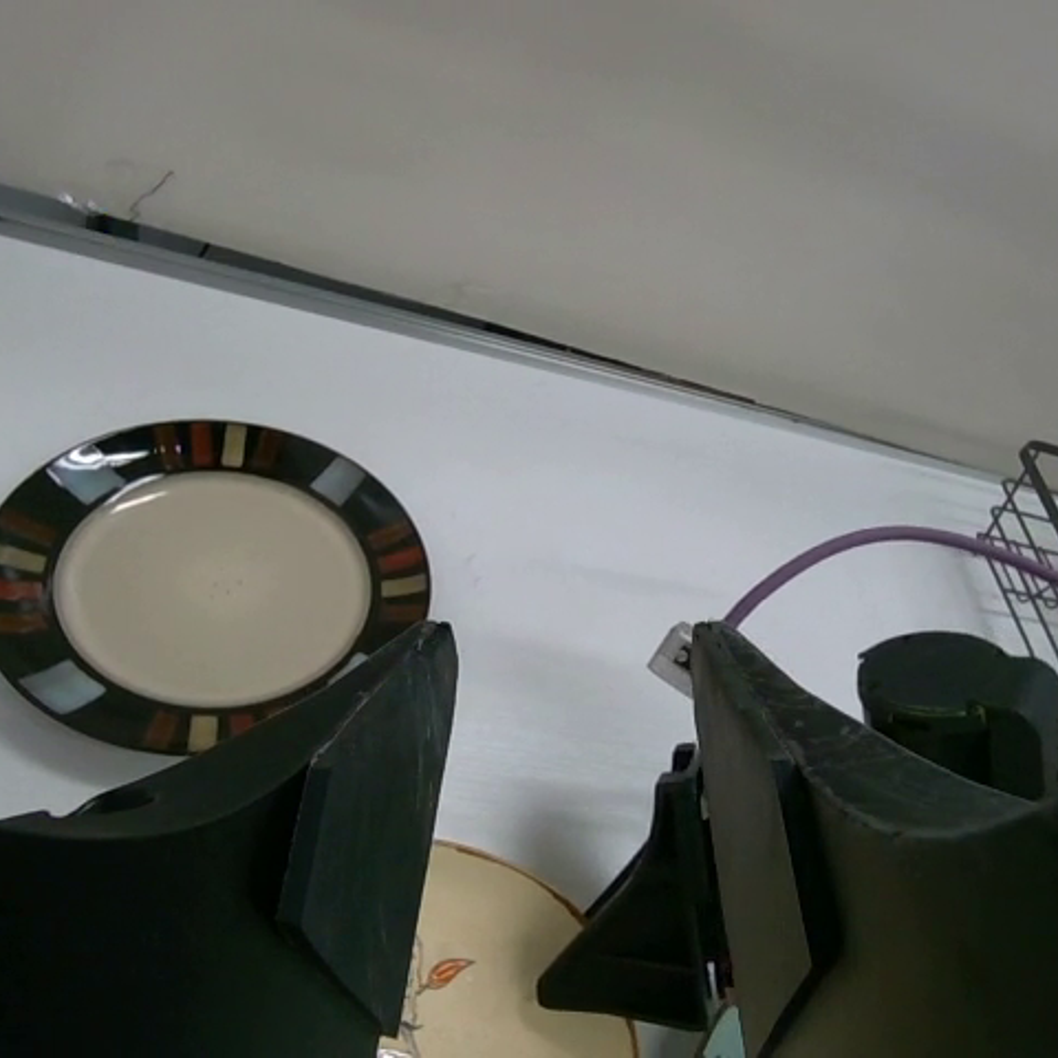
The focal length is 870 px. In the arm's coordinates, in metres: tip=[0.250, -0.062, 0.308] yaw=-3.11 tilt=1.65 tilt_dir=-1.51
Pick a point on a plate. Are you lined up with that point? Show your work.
Plate: pixel (179, 578)
Going straight down, the gripper lands at: (351, 1053)
Offset right in the picture ≈ -0.134 m
Offset up in the picture ≈ 0.213 m
Picture right, in the arm's axes = (cos(yaw), sin(yaw)) = (cos(-3.11), sin(-3.11)) = (-1.000, -0.032)
Picture up, in the arm's axes = (-sin(yaw), cos(yaw)) = (0.032, -1.000)
Move = offset right · picture right + offset up · picture up = -0.134 · (-1.000, -0.032) + 0.213 · (0.032, -1.000) = (0.141, -0.209) m
Goal = tip + move = (0.250, -0.062) + (0.141, -0.209) = (0.391, -0.271) m
Distance to move = √(0.141² + (-0.209)²) = 0.252 m
Lined up (within 0.02 m)? 0.252 ≥ 0.02, so no
